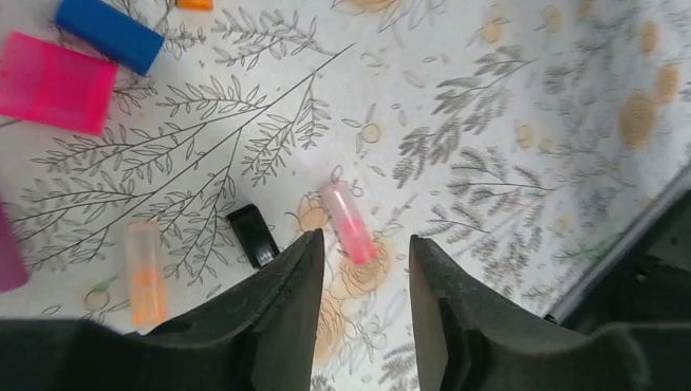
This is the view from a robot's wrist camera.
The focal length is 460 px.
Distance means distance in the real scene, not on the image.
How far are the spot at [660, 50] and the spot at [319, 62] from each other? Roughly is fine. Spell it out.

Two hundred fifty-three millimetres.

How much farther from the camera is the spot at [482, 261] than the spot at [187, 284]? Roughly is fine. Spell it out.

Sixty-six millimetres.

Estimate how far from the lens the spot at [660, 50] is. Roughly is fine. Spell it out.

Two hundred ninety-eight millimetres.

Does the spot at [531, 326] appear closer to the camera than the spot at [319, 62] in this picture? True or false?

True.

the depth at the spot at [154, 123]? Roughly is fine. Spell it out.

One hundred seventy-six millimetres.

